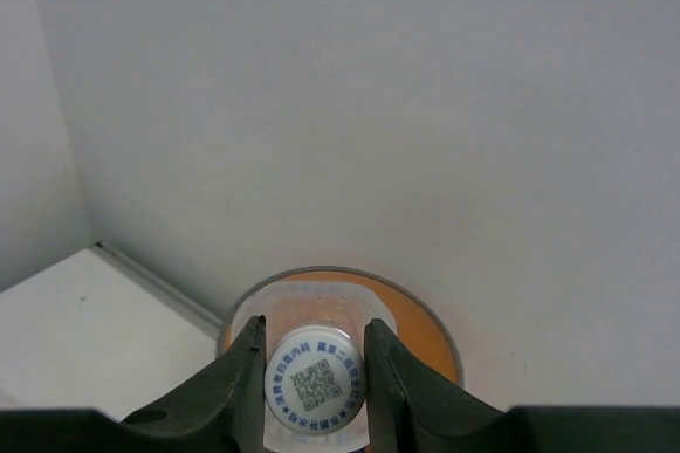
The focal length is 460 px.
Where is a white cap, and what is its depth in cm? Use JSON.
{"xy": [316, 385], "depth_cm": 12.2}
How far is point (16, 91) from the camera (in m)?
0.721
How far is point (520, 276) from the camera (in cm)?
46.8
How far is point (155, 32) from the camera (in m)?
0.586
